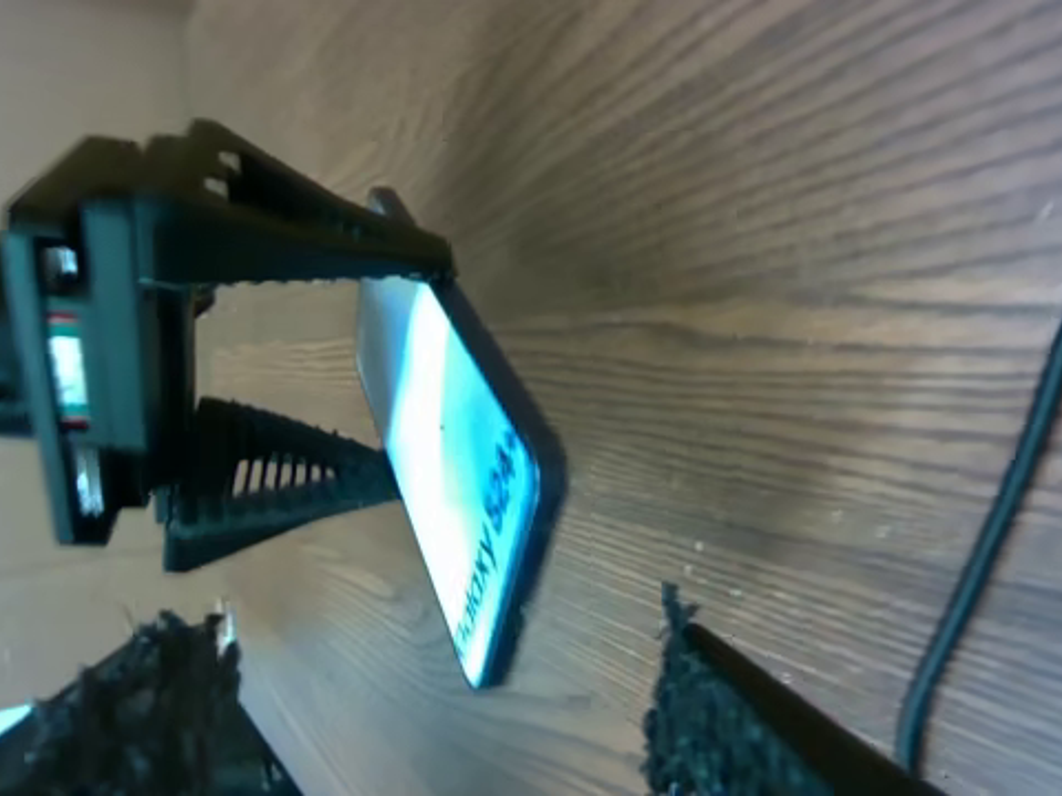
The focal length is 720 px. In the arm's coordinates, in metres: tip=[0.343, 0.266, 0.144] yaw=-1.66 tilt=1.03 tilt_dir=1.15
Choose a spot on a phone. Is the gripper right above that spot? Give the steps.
Phone: at (472, 443)
Where the gripper would land: (970, 488)
Offset right in the picture ≈ -0.056 m
Offset up in the picture ≈ 0.014 m
Picture right, in the arm's axes = (cos(yaw), sin(yaw)) = (cos(-1.66), sin(-1.66)) = (-0.089, -0.996)
Picture up, in the arm's axes = (-sin(yaw), cos(yaw)) = (0.996, -0.089)
Move = offset right * picture right + offset up * picture up = -0.056 * (-0.089, -0.996) + 0.014 * (0.996, -0.089) = (0.019, 0.055) m
New position = tip + move = (0.343, 0.266) + (0.019, 0.055) = (0.362, 0.321) m
Length of the move = sqrt(0.019^2 + 0.055^2) = 0.058 m
Lined up (within 0.02 m)? 0.058 >= 0.02, so no
